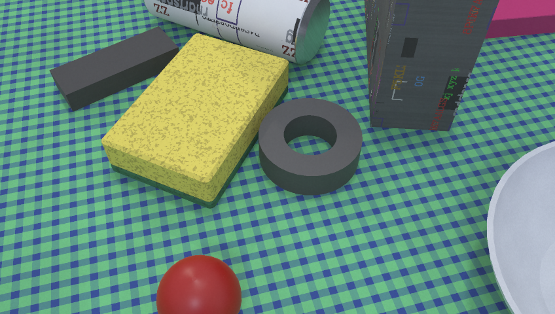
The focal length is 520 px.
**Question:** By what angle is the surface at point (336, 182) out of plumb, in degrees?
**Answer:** Roughly 0 deg

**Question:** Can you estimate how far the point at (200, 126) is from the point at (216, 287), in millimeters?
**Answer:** Roughly 106 millimeters

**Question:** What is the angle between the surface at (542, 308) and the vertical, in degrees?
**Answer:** Roughly 54 deg

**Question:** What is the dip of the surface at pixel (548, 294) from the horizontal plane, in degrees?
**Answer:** Roughly 0 deg

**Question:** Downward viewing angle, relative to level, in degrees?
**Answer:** Roughly 51 deg

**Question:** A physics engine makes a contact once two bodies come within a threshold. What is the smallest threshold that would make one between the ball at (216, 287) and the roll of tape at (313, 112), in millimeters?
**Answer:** Roughly 67 millimeters

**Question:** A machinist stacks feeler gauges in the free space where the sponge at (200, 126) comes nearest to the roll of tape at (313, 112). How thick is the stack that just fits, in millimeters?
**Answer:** Roughly 3 millimeters

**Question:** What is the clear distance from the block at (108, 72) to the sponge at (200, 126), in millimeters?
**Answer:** Roughly 12 millimeters

